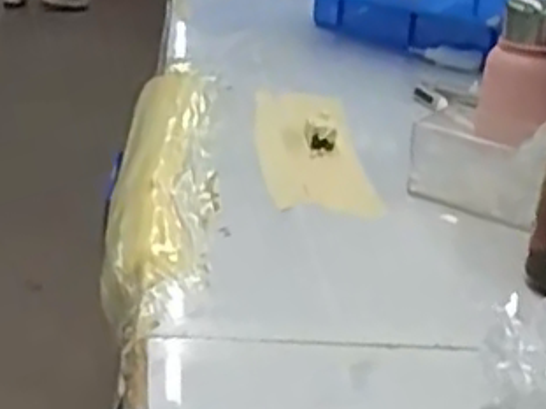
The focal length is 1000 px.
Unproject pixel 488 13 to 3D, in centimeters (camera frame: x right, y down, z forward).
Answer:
(28.6, -25.3, 131.6)

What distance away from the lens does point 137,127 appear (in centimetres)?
101.5

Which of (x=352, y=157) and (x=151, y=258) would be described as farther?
(x=352, y=157)

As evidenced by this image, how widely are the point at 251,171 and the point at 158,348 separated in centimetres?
32.5

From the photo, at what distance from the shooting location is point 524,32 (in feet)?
3.30

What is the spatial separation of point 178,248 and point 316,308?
20.3cm

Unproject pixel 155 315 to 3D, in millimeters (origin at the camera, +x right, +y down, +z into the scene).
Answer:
(-79, 75, 683)

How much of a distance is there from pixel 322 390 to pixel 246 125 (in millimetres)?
454

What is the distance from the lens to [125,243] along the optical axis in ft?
2.56

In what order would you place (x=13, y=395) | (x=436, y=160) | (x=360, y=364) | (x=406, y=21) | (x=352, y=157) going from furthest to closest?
(x=13, y=395)
(x=406, y=21)
(x=352, y=157)
(x=436, y=160)
(x=360, y=364)

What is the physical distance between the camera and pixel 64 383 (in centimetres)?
205.6

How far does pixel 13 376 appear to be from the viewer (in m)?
2.10

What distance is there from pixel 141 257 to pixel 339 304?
0.26 m

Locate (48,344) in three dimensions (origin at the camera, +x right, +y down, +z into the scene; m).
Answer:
(-0.471, 0.294, 2.126)

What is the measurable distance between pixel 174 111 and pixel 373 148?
0.28 meters

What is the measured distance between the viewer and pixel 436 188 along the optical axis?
0.93 m

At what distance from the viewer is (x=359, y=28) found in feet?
4.93

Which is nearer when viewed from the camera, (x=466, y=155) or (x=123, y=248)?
(x=123, y=248)

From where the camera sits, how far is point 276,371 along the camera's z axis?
26.24 inches

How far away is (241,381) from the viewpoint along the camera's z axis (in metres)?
0.67

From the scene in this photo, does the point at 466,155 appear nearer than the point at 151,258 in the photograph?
No

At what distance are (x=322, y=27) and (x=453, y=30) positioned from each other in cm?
25.5

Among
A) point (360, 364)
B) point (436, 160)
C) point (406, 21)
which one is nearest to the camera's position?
point (360, 364)
